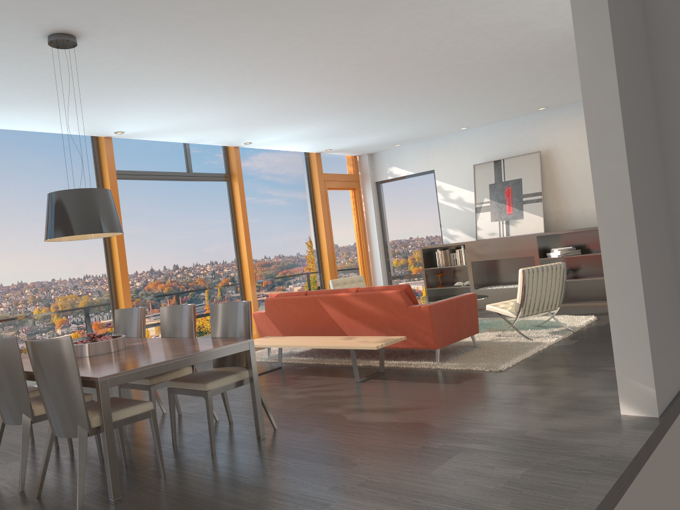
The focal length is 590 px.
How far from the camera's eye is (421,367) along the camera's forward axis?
593 cm

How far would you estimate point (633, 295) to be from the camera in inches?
145

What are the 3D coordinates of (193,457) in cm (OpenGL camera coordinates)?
(-98, -140, -395)

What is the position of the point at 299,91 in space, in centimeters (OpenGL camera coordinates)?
(-47, 183, -678)

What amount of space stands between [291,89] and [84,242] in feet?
11.2

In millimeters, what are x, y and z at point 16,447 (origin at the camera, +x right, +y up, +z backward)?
(-2609, -1596, -4745)

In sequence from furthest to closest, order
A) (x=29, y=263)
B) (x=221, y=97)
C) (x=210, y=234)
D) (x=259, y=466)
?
1. (x=210, y=234)
2. (x=29, y=263)
3. (x=221, y=97)
4. (x=259, y=466)

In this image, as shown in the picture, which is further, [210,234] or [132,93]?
[210,234]

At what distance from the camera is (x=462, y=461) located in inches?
130

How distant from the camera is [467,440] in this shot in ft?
12.0

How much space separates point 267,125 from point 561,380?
17.5 ft

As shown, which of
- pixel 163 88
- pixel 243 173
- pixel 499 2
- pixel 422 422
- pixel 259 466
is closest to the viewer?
pixel 259 466

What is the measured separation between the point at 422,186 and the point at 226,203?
12.8 ft

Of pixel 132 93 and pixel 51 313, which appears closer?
pixel 132 93

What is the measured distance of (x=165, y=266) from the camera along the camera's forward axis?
856cm

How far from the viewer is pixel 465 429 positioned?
3.85 metres

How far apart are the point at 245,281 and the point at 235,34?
527cm

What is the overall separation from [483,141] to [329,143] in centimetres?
273

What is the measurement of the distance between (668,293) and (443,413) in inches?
70.8

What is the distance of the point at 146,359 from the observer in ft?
12.5

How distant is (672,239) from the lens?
4.42 m

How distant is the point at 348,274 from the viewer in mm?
11590

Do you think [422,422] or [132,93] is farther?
[132,93]
